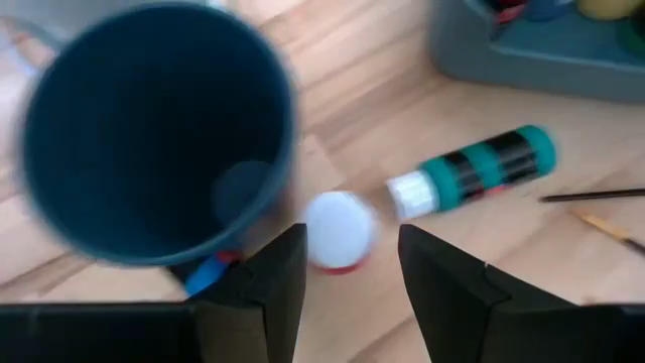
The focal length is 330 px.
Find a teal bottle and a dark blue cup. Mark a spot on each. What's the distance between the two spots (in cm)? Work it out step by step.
Teal bottle: pixel (474, 172), depth ≈ 18.4 cm
Dark blue cup: pixel (161, 131), depth ≈ 15.0 cm
Offset in the image plane ≈ 16.1 cm
Depth offset = 18.4 − 15.0 = 3.4 cm
Straight-line distance = √(offset in the image plane² + depth offset²) = √(16.1² + 3.4²) = 16.5 cm
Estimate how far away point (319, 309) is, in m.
0.201
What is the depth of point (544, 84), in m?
0.212
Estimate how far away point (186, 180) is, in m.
0.183
